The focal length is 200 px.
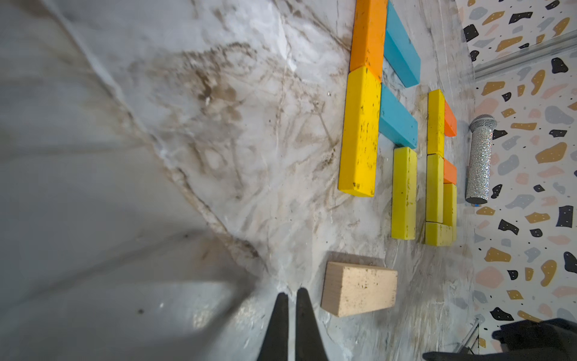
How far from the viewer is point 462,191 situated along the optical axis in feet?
1.55

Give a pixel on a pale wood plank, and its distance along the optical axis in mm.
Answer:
(359,284), 143 mm

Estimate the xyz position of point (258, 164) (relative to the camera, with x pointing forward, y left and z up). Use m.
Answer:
(0.106, 0.014, 0.011)

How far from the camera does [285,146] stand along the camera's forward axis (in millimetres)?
118

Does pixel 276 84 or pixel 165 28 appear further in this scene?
pixel 276 84

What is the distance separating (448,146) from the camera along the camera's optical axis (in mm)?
390

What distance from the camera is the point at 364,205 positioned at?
178 millimetres

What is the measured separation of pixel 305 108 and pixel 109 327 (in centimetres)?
13.1

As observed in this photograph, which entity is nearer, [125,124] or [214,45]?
[125,124]

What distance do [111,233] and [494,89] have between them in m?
0.99

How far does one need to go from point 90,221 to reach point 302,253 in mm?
100

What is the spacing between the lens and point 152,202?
7.5cm

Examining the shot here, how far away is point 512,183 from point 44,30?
0.91 m

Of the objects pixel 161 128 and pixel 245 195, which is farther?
pixel 245 195

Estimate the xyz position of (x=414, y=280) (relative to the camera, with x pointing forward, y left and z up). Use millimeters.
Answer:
(257, -165, -110)

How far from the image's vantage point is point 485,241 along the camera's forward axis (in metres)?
0.61

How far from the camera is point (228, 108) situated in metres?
0.10

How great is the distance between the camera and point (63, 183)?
6.1 cm
